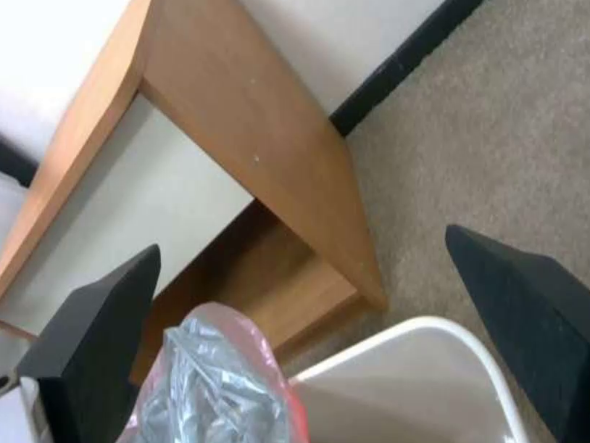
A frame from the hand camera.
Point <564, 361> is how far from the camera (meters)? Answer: Approx. 0.078 meters
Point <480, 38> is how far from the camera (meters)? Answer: Approx. 0.612 meters
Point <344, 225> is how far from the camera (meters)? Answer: Approx. 0.547 meters
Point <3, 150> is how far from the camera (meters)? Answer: Approx. 0.650 meters
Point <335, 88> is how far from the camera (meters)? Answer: Approx. 0.698 meters
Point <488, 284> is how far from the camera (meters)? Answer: Approx. 0.102 meters
